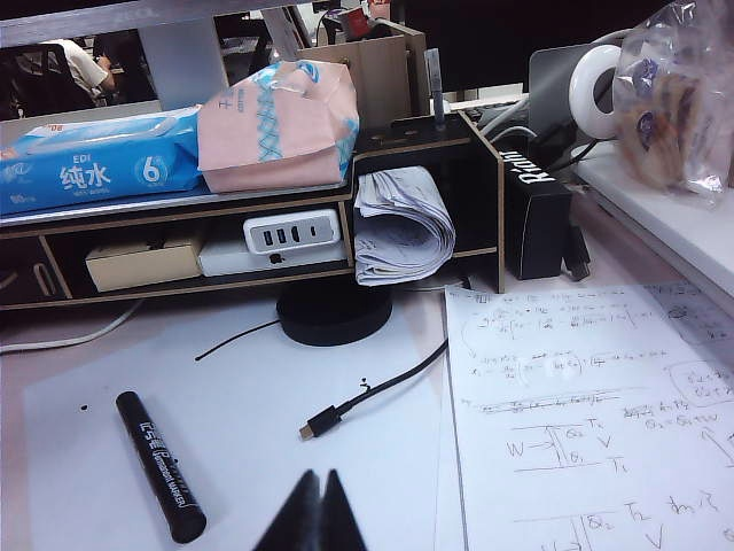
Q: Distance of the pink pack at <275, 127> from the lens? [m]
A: 0.397 metres
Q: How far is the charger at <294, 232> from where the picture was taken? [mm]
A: 429 millimetres
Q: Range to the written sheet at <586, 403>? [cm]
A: 32.8 centimetres
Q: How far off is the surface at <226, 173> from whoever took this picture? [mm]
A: 389 millimetres
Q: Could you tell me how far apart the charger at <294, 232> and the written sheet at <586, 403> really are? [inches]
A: 9.9 inches
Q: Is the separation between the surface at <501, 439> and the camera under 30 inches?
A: yes
